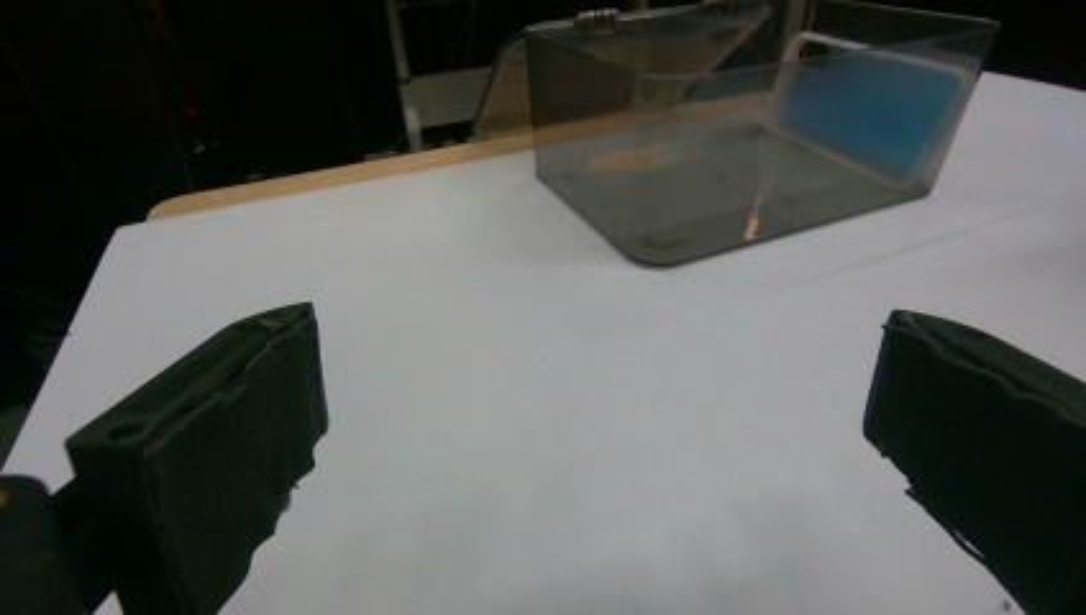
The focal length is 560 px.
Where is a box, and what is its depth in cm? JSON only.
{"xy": [756, 121], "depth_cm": 26.5}
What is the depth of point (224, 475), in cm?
6.4
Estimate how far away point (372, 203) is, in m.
0.38
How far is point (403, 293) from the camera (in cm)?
29.0
